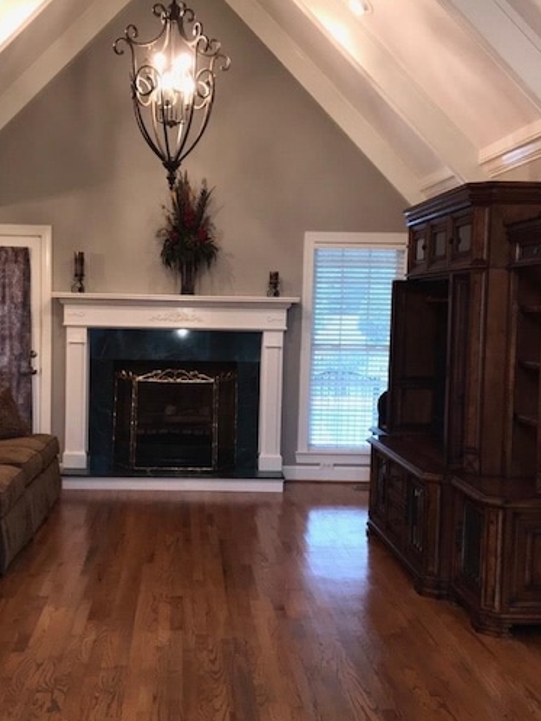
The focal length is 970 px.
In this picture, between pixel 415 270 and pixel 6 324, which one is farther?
pixel 6 324

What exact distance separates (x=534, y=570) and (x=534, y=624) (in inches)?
10.7

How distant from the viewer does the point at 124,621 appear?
15.9ft

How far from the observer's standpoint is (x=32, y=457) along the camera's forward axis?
6564mm

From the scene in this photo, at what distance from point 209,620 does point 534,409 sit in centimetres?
210

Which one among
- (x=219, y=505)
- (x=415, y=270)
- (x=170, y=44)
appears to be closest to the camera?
(x=170, y=44)

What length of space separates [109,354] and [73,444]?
87 cm

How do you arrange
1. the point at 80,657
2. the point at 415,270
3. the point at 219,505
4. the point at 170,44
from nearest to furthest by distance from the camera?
1. the point at 80,657
2. the point at 170,44
3. the point at 415,270
4. the point at 219,505

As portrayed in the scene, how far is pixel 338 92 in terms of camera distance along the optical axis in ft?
28.8

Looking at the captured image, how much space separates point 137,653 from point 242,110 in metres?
5.71

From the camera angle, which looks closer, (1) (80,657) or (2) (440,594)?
(1) (80,657)

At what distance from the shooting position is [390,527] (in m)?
6.55

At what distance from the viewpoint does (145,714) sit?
3.72m

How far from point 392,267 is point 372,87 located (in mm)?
2131

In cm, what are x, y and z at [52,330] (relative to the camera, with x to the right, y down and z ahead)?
(-197, -28, 872)

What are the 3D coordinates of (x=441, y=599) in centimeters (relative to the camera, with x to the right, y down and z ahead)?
(96, 135, 549)

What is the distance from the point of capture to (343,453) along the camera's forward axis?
912 centimetres

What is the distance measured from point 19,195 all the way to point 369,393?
3667mm

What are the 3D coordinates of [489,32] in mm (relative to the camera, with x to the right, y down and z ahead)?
(1083, -1626, 5043)

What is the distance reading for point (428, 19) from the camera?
19.1 feet

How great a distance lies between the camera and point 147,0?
28.7 feet

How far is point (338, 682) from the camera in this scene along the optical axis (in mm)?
4174

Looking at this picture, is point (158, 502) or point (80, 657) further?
point (158, 502)
